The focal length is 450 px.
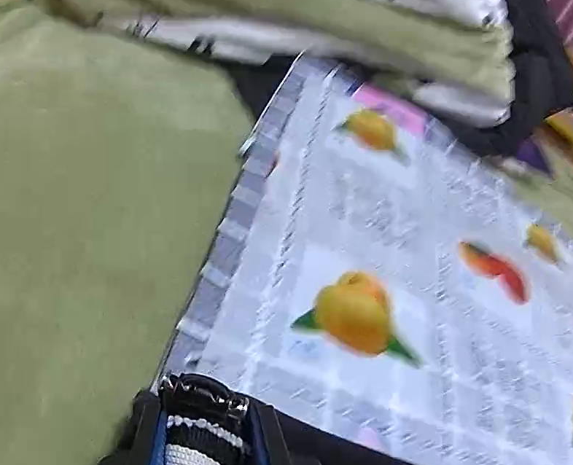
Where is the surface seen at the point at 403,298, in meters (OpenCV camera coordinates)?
(0.078, 0.041, 0.289)

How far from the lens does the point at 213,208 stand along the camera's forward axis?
285 mm

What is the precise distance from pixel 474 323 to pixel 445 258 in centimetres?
6.1

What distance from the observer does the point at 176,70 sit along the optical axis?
0.449 meters

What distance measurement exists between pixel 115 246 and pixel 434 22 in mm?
449

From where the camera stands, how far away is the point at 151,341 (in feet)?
0.637

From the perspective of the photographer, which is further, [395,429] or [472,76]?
[472,76]

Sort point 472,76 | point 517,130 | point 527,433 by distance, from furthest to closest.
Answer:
point 517,130 > point 472,76 > point 527,433

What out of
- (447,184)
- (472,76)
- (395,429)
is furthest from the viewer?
(472,76)

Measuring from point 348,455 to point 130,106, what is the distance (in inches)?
12.47

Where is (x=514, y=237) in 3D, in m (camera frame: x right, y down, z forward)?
(0.247, -0.003, 0.441)

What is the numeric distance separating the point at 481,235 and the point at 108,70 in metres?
0.388

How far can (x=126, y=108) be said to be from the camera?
1.141 ft

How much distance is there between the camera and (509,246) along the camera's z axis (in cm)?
41.6

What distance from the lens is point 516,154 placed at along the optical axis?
63.8 cm

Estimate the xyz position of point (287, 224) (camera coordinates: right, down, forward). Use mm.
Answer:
(1, -6, 295)

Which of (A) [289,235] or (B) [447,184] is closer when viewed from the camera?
(A) [289,235]

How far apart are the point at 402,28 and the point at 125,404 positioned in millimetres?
483

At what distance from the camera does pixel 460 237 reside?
376 millimetres

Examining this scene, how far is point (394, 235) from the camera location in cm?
33.5

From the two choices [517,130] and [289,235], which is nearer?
[289,235]

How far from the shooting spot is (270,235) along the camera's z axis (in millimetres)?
281

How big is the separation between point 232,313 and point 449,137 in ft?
1.345
